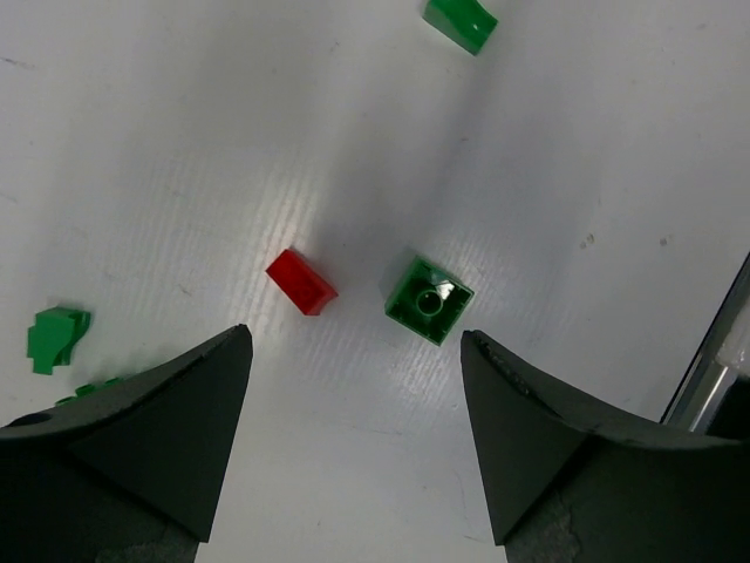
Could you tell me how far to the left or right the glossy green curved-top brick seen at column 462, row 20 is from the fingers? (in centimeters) right 4.4 cm
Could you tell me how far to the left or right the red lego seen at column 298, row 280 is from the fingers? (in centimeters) left 3.2 cm
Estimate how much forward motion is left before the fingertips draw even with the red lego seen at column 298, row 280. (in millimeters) approximately 65 mm
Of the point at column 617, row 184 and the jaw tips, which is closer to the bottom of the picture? the jaw tips
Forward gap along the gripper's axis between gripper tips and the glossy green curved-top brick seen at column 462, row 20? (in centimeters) approximately 14.3 cm
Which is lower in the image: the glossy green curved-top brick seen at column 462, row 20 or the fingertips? the fingertips
